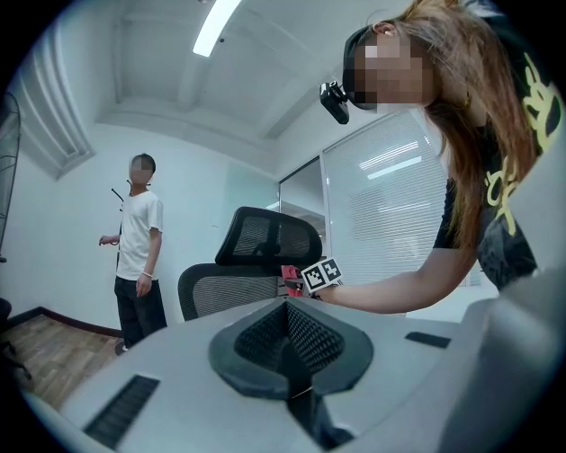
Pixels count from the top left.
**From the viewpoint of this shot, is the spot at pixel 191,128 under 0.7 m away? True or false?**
False

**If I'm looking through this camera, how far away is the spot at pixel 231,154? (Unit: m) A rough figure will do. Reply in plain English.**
Roughly 1.9 m from the viewpoint.

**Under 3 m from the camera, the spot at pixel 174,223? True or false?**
True

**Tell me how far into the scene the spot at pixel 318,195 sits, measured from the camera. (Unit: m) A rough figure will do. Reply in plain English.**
About 1.6 m.

